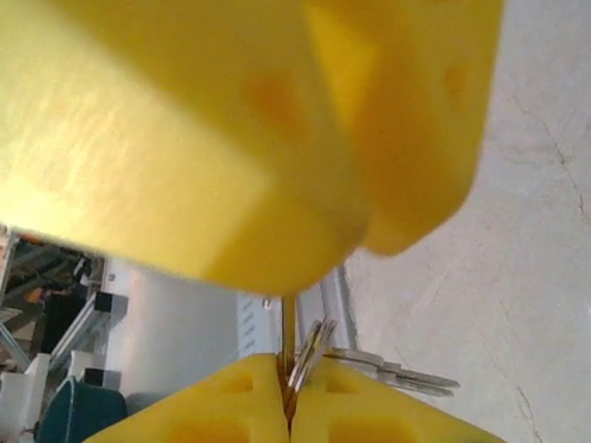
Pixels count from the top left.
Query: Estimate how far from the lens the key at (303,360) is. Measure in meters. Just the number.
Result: 0.086
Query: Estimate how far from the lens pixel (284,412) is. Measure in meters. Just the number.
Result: 0.074
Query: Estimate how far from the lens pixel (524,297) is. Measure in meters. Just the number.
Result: 0.238
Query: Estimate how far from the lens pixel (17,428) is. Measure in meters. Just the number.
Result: 0.949
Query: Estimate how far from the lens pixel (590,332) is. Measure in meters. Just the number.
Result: 0.210
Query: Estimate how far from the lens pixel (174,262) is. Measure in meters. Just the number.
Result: 0.048
